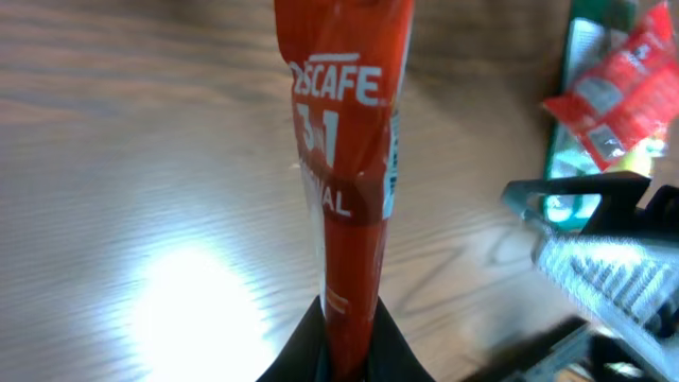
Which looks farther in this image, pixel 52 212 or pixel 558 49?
pixel 558 49

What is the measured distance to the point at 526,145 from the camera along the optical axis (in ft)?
1.325

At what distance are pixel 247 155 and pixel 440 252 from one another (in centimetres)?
23.2

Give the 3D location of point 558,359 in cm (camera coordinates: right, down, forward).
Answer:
(32.0, 24.8, 50.4)

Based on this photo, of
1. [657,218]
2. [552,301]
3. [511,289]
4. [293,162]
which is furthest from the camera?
[552,301]

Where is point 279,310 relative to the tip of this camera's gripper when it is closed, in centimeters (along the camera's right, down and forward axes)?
(-5.2, 6.7, 19.7)

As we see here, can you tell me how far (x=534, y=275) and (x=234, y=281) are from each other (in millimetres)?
406

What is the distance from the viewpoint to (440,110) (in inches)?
13.03

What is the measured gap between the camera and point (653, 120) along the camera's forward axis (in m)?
0.371

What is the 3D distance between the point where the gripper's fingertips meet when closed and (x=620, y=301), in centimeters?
13.1

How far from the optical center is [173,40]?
215 millimetres

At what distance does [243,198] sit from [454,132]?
0.216 m

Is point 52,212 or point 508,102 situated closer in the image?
point 52,212

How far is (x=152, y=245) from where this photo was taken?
23.4cm

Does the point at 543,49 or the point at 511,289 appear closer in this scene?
the point at 543,49

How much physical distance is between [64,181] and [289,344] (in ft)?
0.691

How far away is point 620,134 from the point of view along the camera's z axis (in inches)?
14.75

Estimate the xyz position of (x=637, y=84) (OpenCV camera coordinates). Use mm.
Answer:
(320, -116, 370)

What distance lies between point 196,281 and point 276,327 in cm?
8.2

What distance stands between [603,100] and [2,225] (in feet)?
1.713

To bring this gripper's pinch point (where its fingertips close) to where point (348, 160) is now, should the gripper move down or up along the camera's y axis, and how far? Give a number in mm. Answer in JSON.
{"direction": "up", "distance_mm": 39}

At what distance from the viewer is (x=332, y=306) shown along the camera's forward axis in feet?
0.221

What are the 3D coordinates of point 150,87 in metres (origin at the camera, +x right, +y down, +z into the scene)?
(-0.120, -0.065, 0.214)

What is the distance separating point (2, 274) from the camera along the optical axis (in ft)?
0.653

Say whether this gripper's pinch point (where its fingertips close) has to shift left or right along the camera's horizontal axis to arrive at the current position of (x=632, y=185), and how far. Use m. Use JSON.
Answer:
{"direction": "right", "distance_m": 0.168}

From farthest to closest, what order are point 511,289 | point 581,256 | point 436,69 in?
point 511,289, point 436,69, point 581,256

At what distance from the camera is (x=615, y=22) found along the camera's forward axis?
16.66 inches
